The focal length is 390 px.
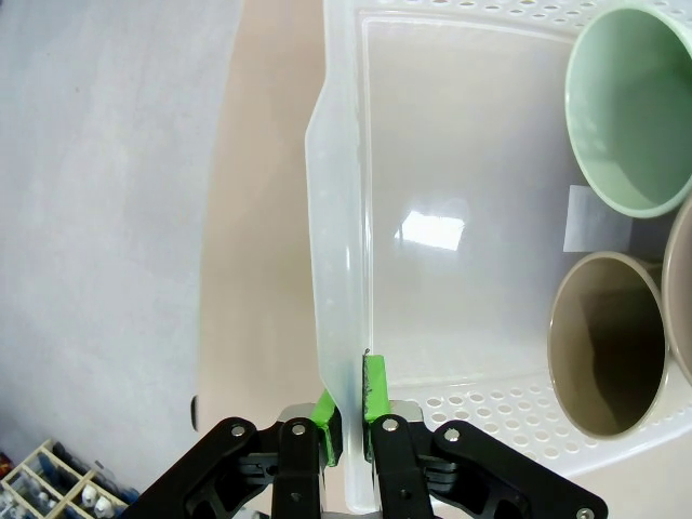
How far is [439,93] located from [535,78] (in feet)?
0.20

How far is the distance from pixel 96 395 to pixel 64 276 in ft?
2.33

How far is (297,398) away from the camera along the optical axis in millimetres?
300

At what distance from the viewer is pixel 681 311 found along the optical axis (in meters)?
0.11

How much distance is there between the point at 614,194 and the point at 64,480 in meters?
3.53

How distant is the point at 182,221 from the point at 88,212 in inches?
21.02

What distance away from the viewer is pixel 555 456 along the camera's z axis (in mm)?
174

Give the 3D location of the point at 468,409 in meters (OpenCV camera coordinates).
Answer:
(0.074, 0.087, 0.217)

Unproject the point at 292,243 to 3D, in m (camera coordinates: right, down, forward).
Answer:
(-0.035, -0.014, 0.260)

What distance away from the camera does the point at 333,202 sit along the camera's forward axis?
0.10 meters

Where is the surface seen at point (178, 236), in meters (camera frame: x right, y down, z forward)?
(-0.609, -0.106, 1.347)

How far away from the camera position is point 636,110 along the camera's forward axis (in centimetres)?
15.6

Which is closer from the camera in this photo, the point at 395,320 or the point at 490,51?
the point at 490,51

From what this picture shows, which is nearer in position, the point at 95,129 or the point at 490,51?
the point at 490,51

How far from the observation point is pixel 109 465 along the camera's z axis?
2.05 meters

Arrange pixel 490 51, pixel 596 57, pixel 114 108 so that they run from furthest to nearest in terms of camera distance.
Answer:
1. pixel 114 108
2. pixel 490 51
3. pixel 596 57

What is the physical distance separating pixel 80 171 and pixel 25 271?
0.82 m

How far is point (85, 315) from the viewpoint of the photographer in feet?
5.28

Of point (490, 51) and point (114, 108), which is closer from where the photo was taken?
point (490, 51)

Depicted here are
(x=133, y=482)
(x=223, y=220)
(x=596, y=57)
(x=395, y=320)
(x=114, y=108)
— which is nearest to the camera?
(x=596, y=57)

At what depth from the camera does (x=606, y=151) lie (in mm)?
164

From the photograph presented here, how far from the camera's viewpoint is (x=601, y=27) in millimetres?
131

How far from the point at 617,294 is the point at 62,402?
2.80 metres
